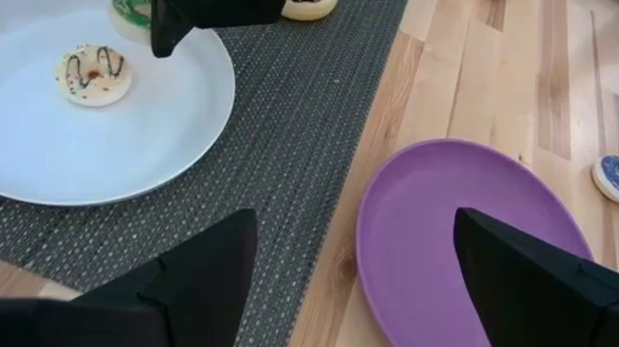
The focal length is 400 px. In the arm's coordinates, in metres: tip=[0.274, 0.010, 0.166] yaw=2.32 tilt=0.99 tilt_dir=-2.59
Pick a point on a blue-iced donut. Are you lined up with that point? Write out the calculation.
Blue-iced donut: at (617, 174)
Spot straight below the gripper: (265, 342)
Error right in the image ≈ 0.321 m
Error up in the image ≈ 0.157 m
Image right, in the arm's axes = (cos(yaw), sin(yaw)) = (cos(2.32), sin(2.32)) = (-0.681, 0.732)
Image up, in the arm's axes = (-sin(yaw), cos(yaw)) = (-0.732, -0.681)
Move = error right * image right + error up * image up = 0.321 * (-0.681, 0.732) + 0.157 * (-0.732, -0.681) = (-0.334, 0.128) m
Goal = tip + move = (0.274, 0.010) + (-0.334, 0.128) = (-0.060, 0.138) m
Distance to move = sqrt((-0.334)^2 + 0.128^2) = 0.358 m
Lined up (within 0.02 m)? 0.358 >= 0.02, so no
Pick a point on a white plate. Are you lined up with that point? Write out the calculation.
White plate: at (50, 151)
Spot straight below the gripper: (265, 342)
Error right in the image ≈ -0.154 m
Error up in the image ≈ 0.106 m
Image right, in the arm's axes = (cos(yaw), sin(yaw)) = (cos(2.32), sin(2.32)) = (-0.681, 0.732)
Image up, in the arm's axes = (-sin(yaw), cos(yaw)) = (-0.732, -0.681)
Move = error right * image right + error up * image up = -0.154 * (-0.681, 0.732) + 0.106 * (-0.732, -0.681) = (0.027, -0.185) m
Goal = tip + move = (0.274, 0.010) + (0.027, -0.185) = (0.301, -0.175) m
Distance to move = sqrt(0.027^2 + (-0.185)^2) = 0.187 m
Lined up (within 0.02 m)? 0.187 >= 0.02, so no
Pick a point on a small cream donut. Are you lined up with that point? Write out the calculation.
Small cream donut: at (94, 74)
Spot straight below the gripper: (265, 342)
Error right in the image ≈ -0.139 m
Error up in the image ≈ 0.159 m
Image right, in the arm's axes = (cos(yaw), sin(yaw)) = (cos(2.32), sin(2.32)) = (-0.681, 0.732)
Image up, in the arm's axes = (-sin(yaw), cos(yaw)) = (-0.732, -0.681)
Move = error right * image right + error up * image up = -0.139 * (-0.681, 0.732) + 0.159 * (-0.732, -0.681) = (-0.022, -0.210) m
Goal = tip + move = (0.274, 0.010) + (-0.022, -0.210) = (0.252, -0.200) m
Distance to move = sqrt((-0.022)^2 + (-0.210)^2) = 0.211 m
Lined up (within 0.02 m)? 0.211 >= 0.02, so no
